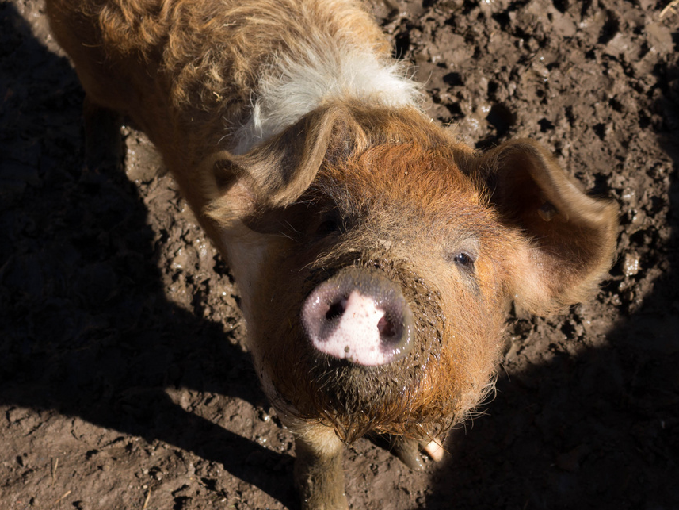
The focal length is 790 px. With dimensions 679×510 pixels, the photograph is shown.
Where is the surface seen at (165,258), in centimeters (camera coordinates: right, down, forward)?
(-105, 2, 487)

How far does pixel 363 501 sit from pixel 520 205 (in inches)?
74.5

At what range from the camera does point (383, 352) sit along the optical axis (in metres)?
2.44

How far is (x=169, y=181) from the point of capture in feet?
17.2

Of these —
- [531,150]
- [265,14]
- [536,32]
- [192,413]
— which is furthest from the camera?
[536,32]

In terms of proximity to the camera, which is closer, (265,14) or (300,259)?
(300,259)

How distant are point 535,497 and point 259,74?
2.48 metres

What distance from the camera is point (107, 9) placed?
158 inches

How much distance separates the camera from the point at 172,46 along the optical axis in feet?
12.1

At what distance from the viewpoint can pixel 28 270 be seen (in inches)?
191

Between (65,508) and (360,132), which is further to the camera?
(65,508)

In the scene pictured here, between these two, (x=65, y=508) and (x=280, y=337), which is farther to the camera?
(x=65, y=508)

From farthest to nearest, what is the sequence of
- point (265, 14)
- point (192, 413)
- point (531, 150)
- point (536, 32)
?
point (536, 32)
point (192, 413)
point (265, 14)
point (531, 150)

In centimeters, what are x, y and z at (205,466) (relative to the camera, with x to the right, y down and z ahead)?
(-68, 109, 414)

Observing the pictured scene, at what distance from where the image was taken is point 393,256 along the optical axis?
2.57 meters

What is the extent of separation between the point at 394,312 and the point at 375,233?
0.35 metres

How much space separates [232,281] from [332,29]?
1.72 metres

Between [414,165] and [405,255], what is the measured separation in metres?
0.45

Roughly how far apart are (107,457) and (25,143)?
2347mm

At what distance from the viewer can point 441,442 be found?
408 cm

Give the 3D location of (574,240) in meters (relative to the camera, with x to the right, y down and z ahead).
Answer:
(0.93, -0.06, 3.07)

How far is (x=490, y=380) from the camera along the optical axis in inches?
145

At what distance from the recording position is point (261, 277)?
3158 millimetres
